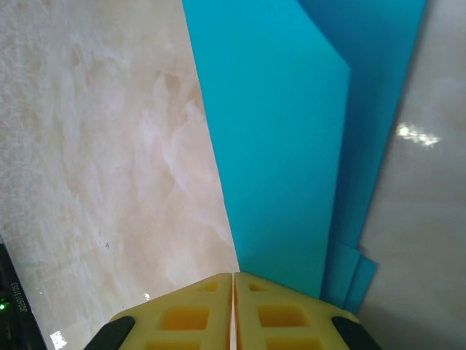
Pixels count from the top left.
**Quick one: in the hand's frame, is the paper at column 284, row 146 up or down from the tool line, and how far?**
4.6 cm up

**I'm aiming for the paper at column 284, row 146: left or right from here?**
right

